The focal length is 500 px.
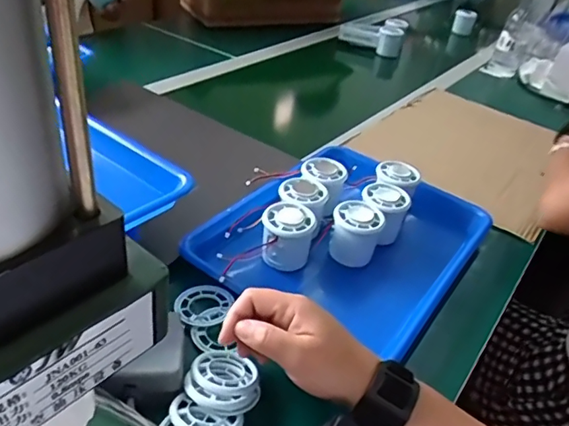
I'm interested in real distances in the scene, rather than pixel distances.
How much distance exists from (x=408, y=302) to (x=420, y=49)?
133.8 centimetres

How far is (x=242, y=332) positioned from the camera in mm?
378

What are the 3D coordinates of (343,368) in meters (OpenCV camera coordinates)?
(0.044, 0.115, 0.368)

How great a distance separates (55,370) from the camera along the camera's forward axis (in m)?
0.157

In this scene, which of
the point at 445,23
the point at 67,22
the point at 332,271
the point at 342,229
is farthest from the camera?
the point at 445,23

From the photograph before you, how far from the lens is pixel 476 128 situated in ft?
3.542

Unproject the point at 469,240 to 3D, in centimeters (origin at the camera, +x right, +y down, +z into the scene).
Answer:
(24.7, 3.7, 66.7)

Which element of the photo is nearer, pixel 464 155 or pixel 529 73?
pixel 464 155

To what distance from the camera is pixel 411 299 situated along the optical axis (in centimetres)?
62.8

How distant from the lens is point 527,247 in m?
0.691

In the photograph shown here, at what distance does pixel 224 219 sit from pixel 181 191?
4.13 inches

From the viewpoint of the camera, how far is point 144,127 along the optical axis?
2.578ft

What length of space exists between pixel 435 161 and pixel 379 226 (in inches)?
27.87

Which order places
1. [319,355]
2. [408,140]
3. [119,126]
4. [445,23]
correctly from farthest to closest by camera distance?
[445,23], [408,140], [119,126], [319,355]

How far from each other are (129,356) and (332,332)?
0.715ft

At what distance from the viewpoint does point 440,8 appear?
6.192 feet

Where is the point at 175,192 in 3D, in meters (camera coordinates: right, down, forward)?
(-0.107, -0.020, 0.491)

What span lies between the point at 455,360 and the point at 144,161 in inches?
26.56

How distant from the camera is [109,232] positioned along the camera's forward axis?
170 millimetres

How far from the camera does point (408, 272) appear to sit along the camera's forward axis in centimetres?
63.8

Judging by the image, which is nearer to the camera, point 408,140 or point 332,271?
point 332,271

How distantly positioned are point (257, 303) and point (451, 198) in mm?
400

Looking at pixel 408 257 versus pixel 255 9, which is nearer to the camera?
pixel 408 257
